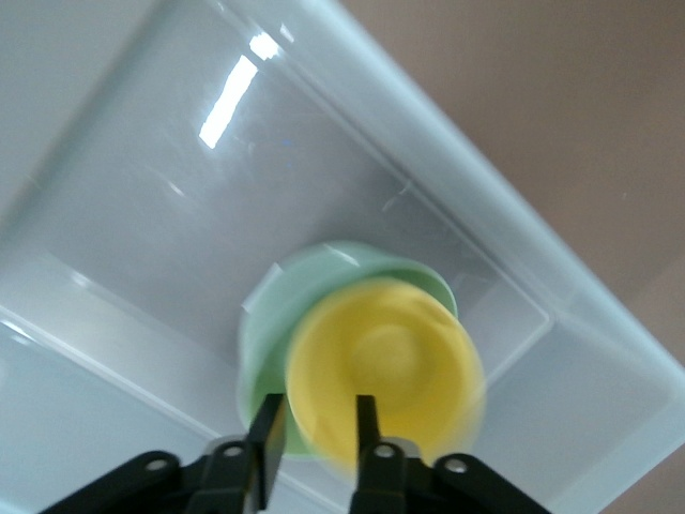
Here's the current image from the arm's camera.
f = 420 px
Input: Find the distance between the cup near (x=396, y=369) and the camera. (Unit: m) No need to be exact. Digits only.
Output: 0.18
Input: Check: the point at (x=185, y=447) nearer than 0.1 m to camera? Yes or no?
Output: no
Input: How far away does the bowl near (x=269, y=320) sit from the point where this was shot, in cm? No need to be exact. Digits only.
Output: 19
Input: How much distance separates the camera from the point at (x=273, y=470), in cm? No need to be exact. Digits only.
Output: 14
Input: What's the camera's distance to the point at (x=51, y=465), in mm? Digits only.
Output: 280
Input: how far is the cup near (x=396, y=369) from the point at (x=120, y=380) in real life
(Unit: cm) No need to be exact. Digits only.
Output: 19
